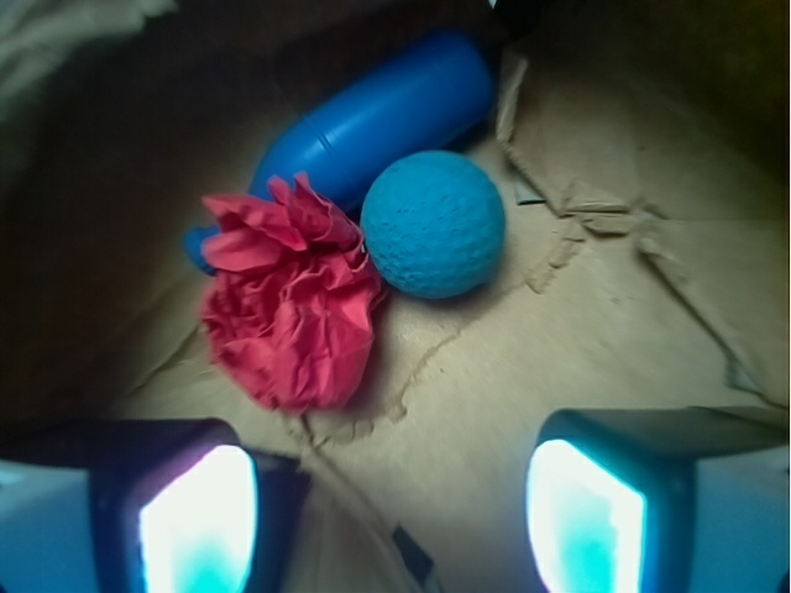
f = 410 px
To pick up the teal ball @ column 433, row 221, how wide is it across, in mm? 37mm.
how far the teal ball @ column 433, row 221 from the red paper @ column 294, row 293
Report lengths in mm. 40mm.
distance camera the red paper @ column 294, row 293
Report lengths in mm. 106mm.
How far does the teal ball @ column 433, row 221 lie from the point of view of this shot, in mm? 101mm.
